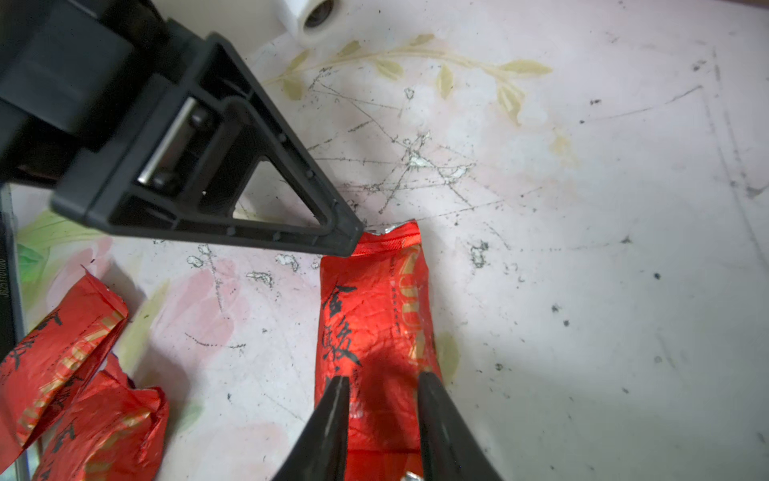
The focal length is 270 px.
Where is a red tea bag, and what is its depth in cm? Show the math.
Location: (375, 329)
Opposite edges: (317, 350), (435, 350)
Size in the image = 435 − 317 = 118 px
True size ≈ 4.9 cm
Distance = focal length × true size ÷ size in the image = 270 × 4.9 ÷ 118 = 11.2 cm
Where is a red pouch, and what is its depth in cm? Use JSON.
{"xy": [105, 445], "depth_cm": 12.6}
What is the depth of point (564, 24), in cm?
16.4
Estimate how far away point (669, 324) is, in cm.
10.7
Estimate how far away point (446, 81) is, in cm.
17.4
